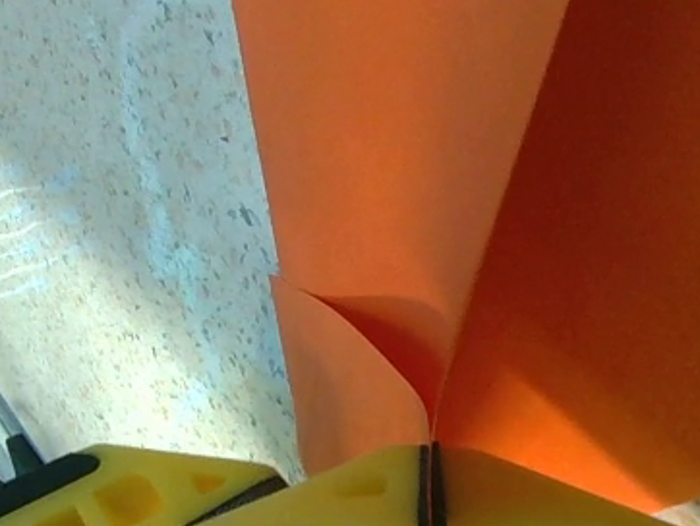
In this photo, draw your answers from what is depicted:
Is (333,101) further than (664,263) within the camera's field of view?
Yes

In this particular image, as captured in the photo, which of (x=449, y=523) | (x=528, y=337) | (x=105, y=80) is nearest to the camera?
(x=449, y=523)

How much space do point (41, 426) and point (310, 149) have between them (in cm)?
39.1

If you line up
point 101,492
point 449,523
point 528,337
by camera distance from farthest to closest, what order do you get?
point 101,492 > point 528,337 > point 449,523

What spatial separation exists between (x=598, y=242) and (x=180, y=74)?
0.108 meters

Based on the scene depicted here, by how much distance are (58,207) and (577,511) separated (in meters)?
0.241

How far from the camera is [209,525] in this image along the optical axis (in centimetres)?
7.4

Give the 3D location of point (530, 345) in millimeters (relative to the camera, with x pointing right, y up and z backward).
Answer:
(23, -11, -98)

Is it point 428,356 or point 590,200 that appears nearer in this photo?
point 590,200

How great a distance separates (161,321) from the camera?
0.226m

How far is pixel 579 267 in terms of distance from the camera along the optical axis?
0.088m

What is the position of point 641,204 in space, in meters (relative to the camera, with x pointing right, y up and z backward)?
(0.031, 0.006, -0.078)

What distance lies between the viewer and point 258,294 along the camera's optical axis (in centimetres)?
16.8

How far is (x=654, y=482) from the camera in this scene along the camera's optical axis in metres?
0.091

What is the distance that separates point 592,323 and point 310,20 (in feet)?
0.209

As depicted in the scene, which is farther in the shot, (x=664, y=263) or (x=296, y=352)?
(x=296, y=352)

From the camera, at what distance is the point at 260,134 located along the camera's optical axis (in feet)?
0.467

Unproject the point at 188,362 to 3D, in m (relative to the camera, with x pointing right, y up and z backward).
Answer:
(-0.045, -0.027, -0.219)

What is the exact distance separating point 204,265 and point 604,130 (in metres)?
0.125

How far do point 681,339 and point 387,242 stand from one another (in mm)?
51

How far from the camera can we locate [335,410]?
154mm

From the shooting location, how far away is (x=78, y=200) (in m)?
0.252

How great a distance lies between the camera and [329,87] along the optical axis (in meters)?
0.118
